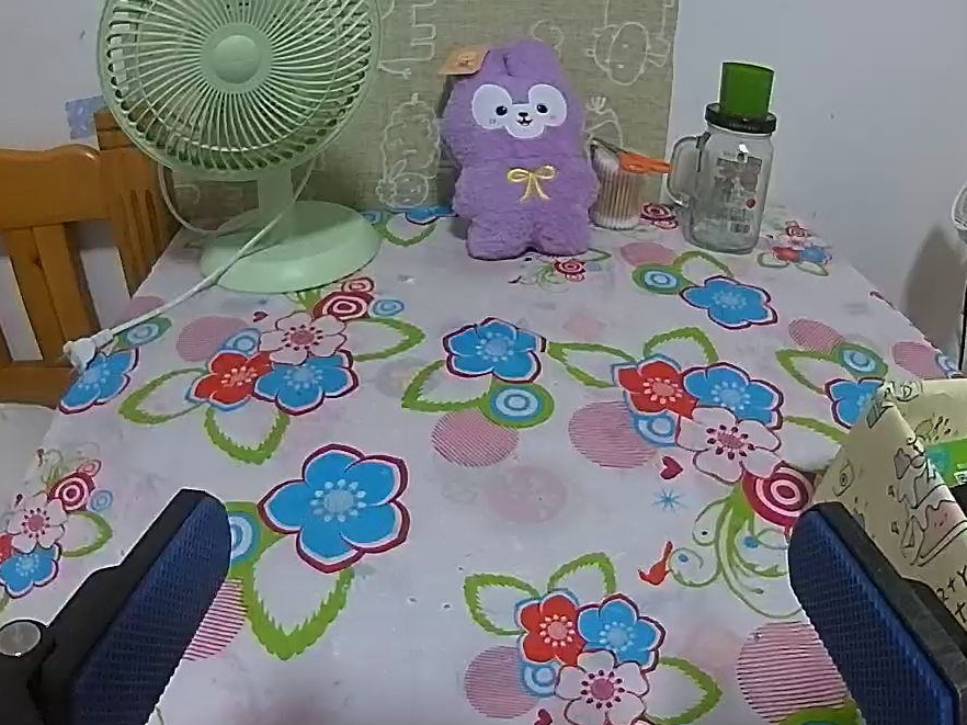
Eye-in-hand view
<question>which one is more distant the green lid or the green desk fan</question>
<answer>The green lid sits farther back.</answer>
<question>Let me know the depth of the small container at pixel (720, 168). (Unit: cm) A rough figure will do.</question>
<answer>It's roughly 62 cm from the lens.</answer>
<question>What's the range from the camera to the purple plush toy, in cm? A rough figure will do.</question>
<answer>61 cm, roughly.</answer>
